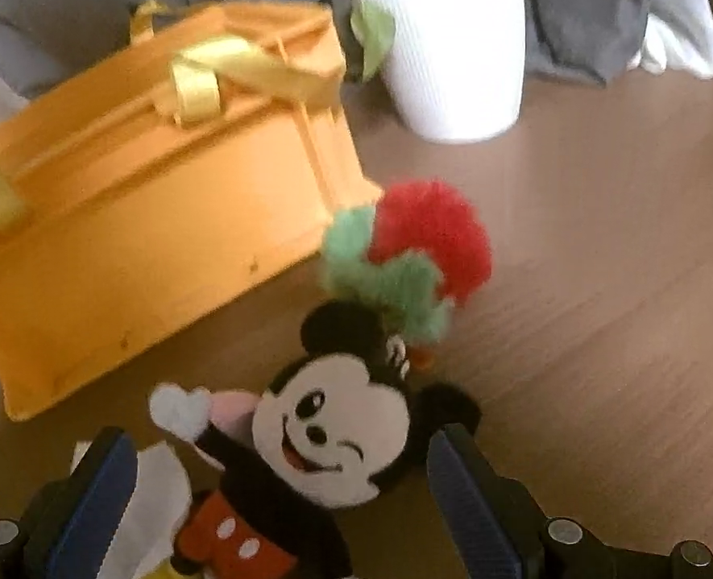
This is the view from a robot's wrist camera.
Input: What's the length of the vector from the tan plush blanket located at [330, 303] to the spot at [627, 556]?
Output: Not in view.
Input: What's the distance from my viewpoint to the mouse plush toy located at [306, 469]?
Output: 167 millimetres.
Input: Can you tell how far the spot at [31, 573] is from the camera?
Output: 56 millimetres.
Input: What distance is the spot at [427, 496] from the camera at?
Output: 193 millimetres.
